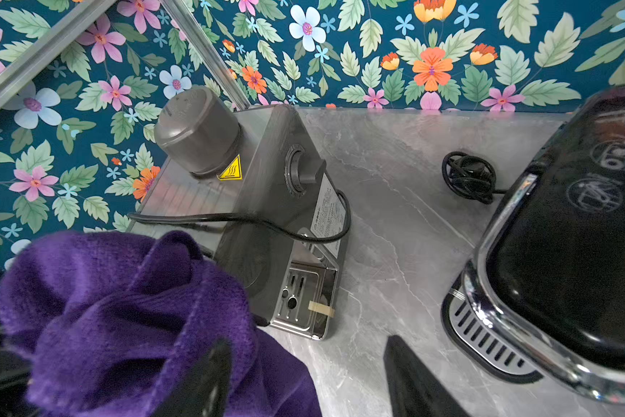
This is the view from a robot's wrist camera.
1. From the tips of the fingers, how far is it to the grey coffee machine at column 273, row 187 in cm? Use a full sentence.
The Euclidean distance from the gripper fingertips to the grey coffee machine at column 273, row 187 is 15.3 cm.
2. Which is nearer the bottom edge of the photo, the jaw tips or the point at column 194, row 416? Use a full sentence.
The point at column 194, row 416 is nearer the bottom of the photo than the jaw tips.
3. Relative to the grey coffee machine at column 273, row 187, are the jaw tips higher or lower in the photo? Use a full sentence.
The jaw tips are lower in the photo.
